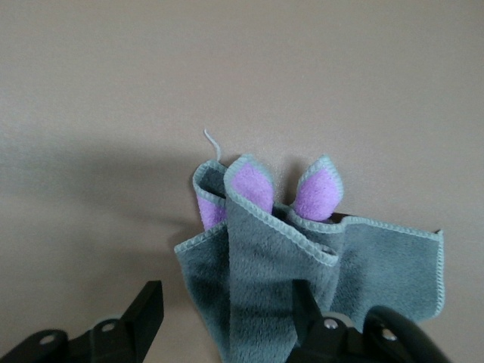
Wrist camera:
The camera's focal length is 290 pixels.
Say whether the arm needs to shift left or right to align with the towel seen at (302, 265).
Right for the towel seen at (302, 265).
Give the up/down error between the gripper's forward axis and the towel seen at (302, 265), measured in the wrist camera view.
That's 1.9 cm up, gripper frame.
